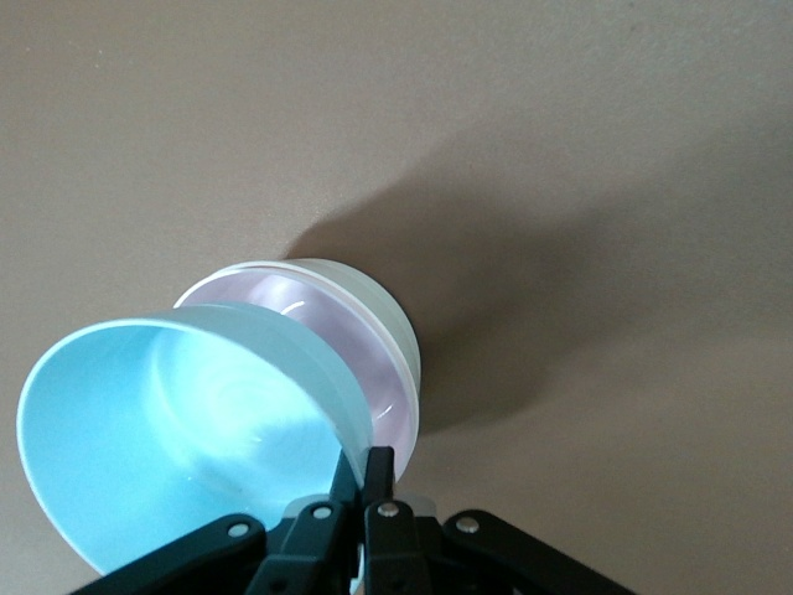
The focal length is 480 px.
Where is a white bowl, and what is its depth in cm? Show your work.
Pixel: (387, 325)
Edges: (237, 264), (419, 405)
Apparent size = sqrt((419 - 237)**2 + (405 - 264)**2) = 230 px
Physical size ~ 10.3 cm
Distance = focal length * physical size / apparent size = 480 * 10.3 / 230 = 21.5 cm
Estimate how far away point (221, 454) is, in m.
0.185
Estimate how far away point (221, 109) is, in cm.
21.9
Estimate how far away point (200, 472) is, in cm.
18.3
